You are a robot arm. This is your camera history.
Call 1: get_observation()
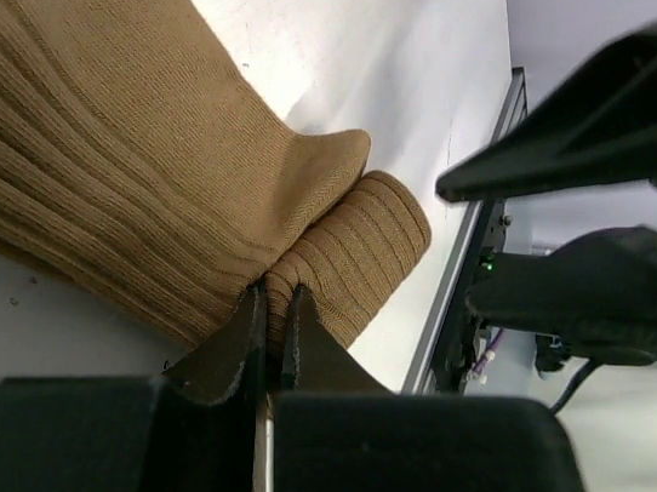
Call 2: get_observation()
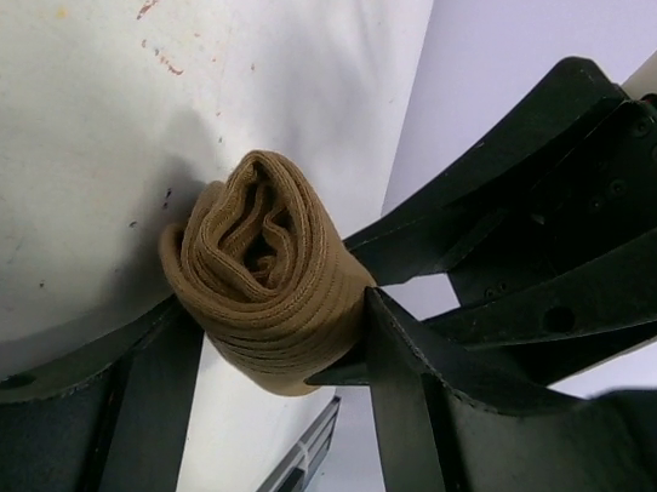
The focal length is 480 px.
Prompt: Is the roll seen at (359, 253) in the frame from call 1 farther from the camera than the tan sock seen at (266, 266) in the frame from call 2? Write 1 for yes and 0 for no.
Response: 1

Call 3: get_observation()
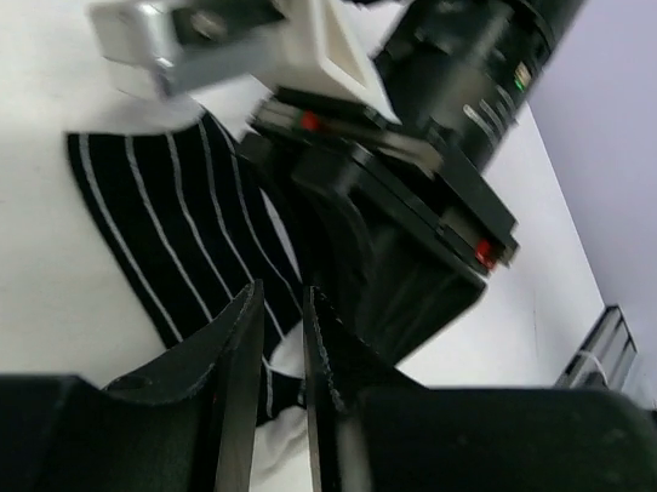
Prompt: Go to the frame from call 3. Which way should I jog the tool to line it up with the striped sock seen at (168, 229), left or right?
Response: left

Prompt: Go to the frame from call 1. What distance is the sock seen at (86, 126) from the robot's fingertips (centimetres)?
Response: around 7.6 cm

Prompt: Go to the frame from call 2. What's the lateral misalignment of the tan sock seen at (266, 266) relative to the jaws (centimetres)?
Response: left: 0.3 cm

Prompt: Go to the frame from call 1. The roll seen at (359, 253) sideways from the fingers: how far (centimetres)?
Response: right: 2.4 cm

